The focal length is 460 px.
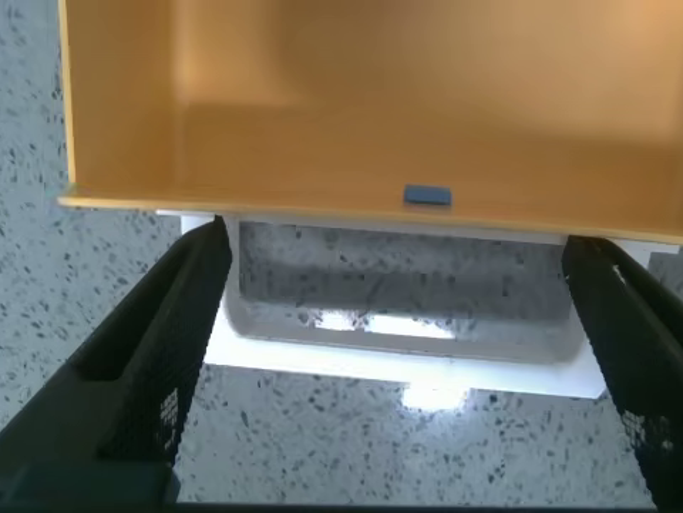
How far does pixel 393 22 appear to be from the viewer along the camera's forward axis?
0.170 meters

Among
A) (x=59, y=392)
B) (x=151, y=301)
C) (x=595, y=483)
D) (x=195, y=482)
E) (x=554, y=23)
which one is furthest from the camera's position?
(x=195, y=482)

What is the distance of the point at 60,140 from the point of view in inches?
7.54

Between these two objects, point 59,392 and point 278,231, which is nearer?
point 59,392

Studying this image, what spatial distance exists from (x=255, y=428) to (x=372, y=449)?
0.175 feet

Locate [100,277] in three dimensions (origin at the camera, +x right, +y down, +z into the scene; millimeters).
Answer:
(-103, 9, 202)

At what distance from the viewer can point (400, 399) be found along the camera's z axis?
198mm

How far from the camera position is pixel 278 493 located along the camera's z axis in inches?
8.43

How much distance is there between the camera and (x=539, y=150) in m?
0.169

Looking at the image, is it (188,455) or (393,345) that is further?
(188,455)

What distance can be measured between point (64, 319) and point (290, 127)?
132 millimetres

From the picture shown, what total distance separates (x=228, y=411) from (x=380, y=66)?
159 millimetres

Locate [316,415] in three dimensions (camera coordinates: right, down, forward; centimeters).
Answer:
(-1.1, 7.0, 20.4)

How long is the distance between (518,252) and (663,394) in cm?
10.5

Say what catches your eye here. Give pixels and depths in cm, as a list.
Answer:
- handle (393,355): 18.3 cm
- tray (379,86): 17.3 cm

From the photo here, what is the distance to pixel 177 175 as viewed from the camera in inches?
7.13

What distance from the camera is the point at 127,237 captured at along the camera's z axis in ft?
0.646

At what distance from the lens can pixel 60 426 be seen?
0.068 meters
